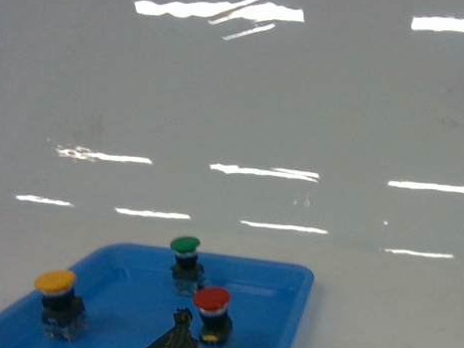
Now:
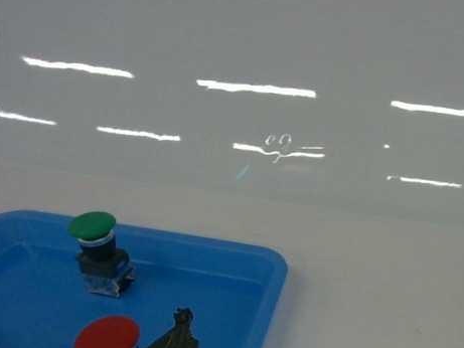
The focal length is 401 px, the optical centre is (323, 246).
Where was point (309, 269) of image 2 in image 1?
[327, 282]
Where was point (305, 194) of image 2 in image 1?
[321, 237]
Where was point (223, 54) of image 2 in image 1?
[262, 140]
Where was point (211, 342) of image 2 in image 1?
[263, 322]
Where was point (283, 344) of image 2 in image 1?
[313, 324]
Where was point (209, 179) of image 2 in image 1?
[249, 228]
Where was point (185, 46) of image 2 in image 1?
[235, 136]
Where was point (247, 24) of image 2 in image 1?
[278, 120]
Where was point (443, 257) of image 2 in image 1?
[426, 276]
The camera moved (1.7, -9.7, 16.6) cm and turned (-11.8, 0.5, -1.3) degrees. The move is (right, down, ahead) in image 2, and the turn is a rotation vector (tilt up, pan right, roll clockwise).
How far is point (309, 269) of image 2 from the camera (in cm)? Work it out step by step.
Same point in image 1: (327, 282)
Lens distortion: small
Corrected for the turn = (327, 282) rotated by (11.8, -0.5, 1.3) degrees = (324, 199)
Shift in y = 199 − 269 = -70 px
Pixels from centre = 199 − 246 = -47 px
Depth = (focal length × move down − pixels from centre × move ahead) / shift = (401 × (-9.7) − (-47) × 16.6) / (-70) = (-3889.7 − (-780.2)) / (-70) = -3109.5 / (-70) = 44.4 cm
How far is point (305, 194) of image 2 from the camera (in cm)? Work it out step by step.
Same point in image 1: (321, 237)
Lens distortion: small
Corrected for the turn = (321, 237) rotated by (11.8, -0.5, 1.3) degrees = (319, 153)
Shift in y = 153 − 194 = -41 px
Pixels from centre = 153 − 246 = -93 px
Depth = (focal length × move down − pixels from centre × move ahead) / shift = (401 × (-9.7) − (-93) × 16.6) / (-41) = (-3889.7 − (-1543.8)) / (-41) = -2345.9 / (-41) = 57.2 cm
